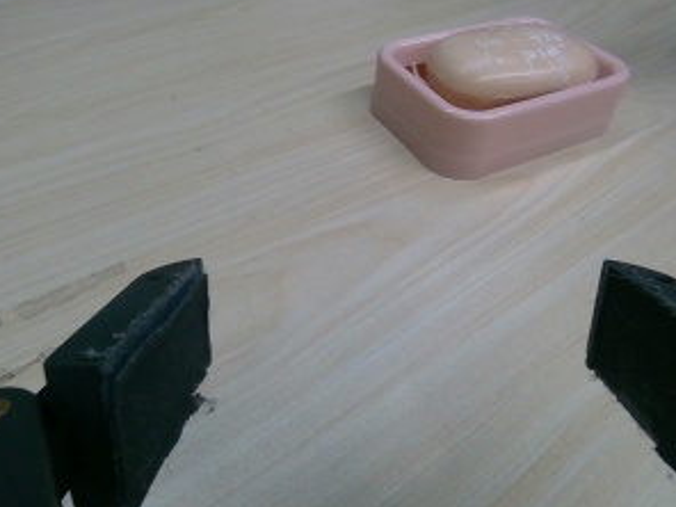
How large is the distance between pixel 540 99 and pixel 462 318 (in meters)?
0.120

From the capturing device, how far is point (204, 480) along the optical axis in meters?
0.148

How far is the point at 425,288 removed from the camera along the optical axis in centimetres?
19.8

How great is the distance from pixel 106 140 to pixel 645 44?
1.207 feet

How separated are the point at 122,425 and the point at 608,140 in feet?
0.937

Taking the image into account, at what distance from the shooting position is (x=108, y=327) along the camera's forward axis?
72 millimetres

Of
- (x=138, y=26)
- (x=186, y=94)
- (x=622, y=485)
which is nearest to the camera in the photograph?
(x=622, y=485)

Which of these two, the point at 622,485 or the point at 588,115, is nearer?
the point at 622,485

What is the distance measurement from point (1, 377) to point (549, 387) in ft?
0.611

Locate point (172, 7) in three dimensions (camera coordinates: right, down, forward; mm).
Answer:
(-119, -177, 362)

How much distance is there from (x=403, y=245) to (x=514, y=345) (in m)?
0.062

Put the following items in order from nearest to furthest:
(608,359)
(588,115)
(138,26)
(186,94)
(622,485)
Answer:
1. (608,359)
2. (622,485)
3. (588,115)
4. (186,94)
5. (138,26)

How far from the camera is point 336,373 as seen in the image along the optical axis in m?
0.172

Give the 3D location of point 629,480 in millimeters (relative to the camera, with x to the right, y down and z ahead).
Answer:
(91, 71, 149)

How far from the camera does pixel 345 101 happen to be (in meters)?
0.288

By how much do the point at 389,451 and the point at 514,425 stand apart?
4.3cm

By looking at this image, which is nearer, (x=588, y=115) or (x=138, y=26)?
(x=588, y=115)

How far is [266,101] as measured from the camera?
0.934 feet

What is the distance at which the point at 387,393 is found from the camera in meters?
0.167

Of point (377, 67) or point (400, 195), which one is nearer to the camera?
point (400, 195)

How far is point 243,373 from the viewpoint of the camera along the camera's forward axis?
0.171 metres

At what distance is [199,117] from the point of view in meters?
0.272

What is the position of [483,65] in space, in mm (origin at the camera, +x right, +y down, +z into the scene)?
(70, -91, 238)
